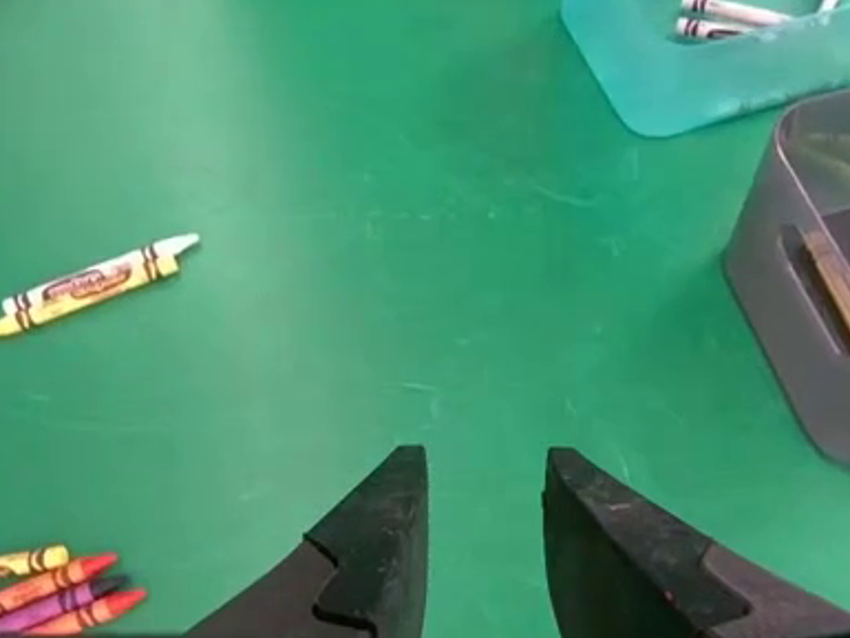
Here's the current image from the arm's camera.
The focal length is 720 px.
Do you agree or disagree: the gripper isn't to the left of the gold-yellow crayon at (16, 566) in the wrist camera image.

Agree

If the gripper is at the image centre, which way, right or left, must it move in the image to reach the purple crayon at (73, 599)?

Left

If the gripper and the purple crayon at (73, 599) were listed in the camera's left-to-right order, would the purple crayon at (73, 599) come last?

No

